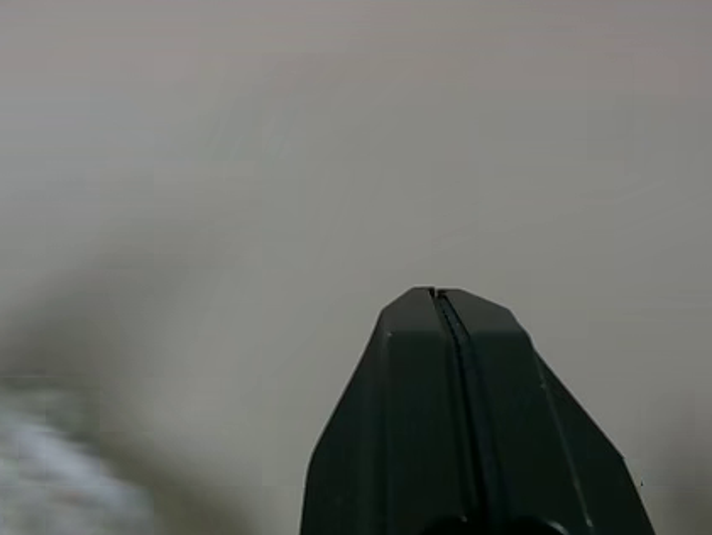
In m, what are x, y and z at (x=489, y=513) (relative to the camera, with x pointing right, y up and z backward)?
(0.012, -0.022, -0.060)

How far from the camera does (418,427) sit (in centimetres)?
6.5

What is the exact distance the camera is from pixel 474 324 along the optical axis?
77 millimetres

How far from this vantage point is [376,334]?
78 mm

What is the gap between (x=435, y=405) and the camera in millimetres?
67

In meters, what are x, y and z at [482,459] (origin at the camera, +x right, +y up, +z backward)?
(0.012, -0.018, -0.063)

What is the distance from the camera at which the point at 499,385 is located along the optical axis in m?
0.07

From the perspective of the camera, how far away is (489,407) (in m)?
0.07

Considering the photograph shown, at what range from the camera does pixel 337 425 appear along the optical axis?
71 mm

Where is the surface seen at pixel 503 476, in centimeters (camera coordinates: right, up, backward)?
(1.3, -1.9, -6.1)

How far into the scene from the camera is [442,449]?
2.48 inches

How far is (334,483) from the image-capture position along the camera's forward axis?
0.06 meters
